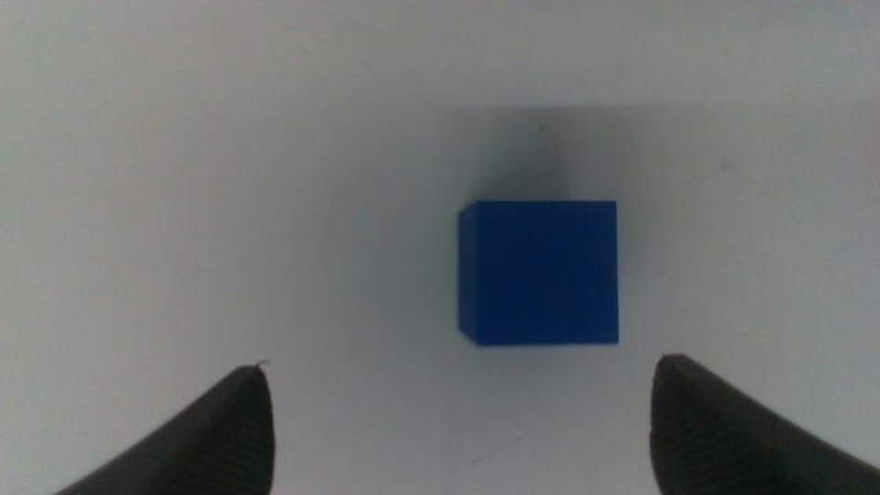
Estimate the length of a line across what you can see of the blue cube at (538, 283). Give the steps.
Actual span ≈ 4.9 cm
Endpoints: (538, 201), (538, 344)
Apparent span = 344 − 201 = 143 px
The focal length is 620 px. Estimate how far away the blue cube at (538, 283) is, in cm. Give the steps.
Depth = focal length × actual span ÷ apparent span = 620 × 4.9 ÷ 143 = 21.2 cm
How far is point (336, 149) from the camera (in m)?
0.256
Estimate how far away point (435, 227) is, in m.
0.260
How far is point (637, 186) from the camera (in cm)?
26.9
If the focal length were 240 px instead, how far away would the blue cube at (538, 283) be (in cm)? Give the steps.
Depth = focal length × actual span ÷ apparent span = 240 × 4.9 ÷ 143 = 8.2 cm
